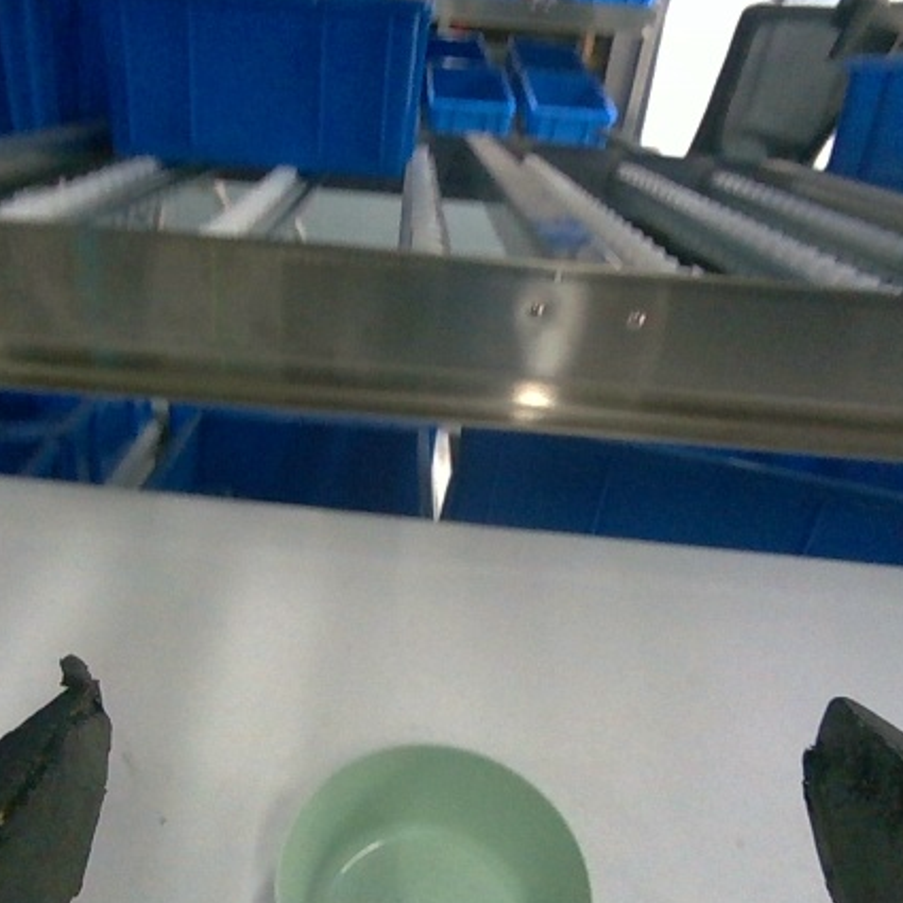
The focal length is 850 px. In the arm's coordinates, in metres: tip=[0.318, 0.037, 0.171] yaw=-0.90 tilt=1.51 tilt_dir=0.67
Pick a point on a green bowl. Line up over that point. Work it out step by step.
Green bowl: pixel (434, 884)
Where the gripper would land: below the image
Offset right in the image ≈ 0.021 m
Offset up in the image ≈ 0.143 m
Image right, in the arm's axes = (cos(yaw), sin(yaw)) = (cos(-0.90), sin(-0.90)) = (0.622, -0.783)
Image up, in the arm's axes = (-sin(yaw), cos(yaw)) = (0.783, 0.622)
Move = offset right × image right + offset up × image up = 0.021 × (0.622, -0.783) + 0.143 × (0.783, 0.622) = (0.125, 0.073) m
Goal = tip + move = (0.318, 0.037) + (0.125, 0.073) = (0.443, 0.110) m
Length of the move = √(0.125² + 0.073²) = 0.145 m
Lined up before moving (within 0.02 m)? 0.145 ≥ 0.02, so no
